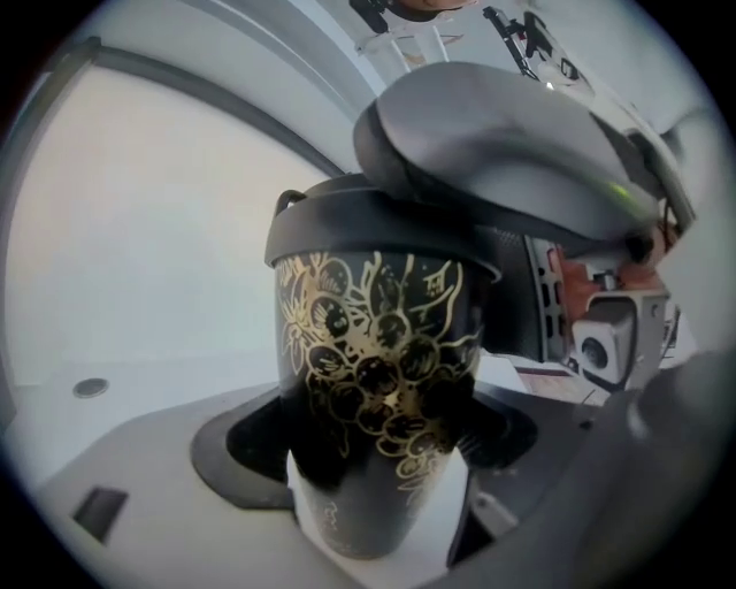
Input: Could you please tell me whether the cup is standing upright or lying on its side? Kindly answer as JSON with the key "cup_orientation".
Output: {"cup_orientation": "upright"}
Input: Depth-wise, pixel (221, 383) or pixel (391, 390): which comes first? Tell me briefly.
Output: Pixel (391, 390) sits closer.
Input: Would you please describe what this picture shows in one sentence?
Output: A fisheye view shows a black lidded cup with a gold fruit-like pattern, with grey and black robotic equipment around it and a pale panel in the background.
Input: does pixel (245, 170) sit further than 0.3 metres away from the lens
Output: Yes
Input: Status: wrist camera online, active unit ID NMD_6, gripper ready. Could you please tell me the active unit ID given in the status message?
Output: NMD_6
